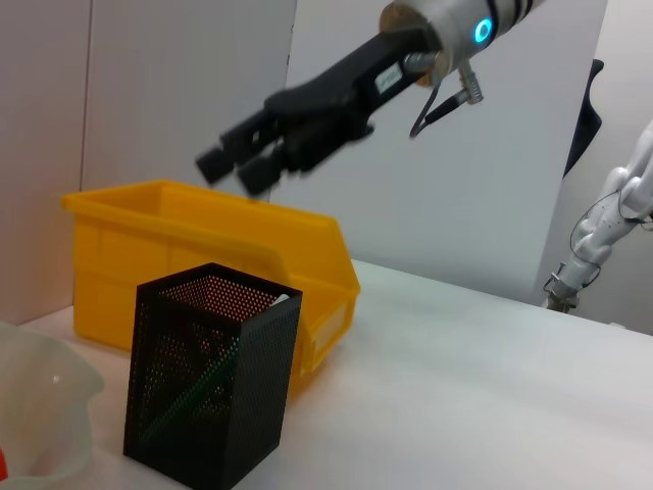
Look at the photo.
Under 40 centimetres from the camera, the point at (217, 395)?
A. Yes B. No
A
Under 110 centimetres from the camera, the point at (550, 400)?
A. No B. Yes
B
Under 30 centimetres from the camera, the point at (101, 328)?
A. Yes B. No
B
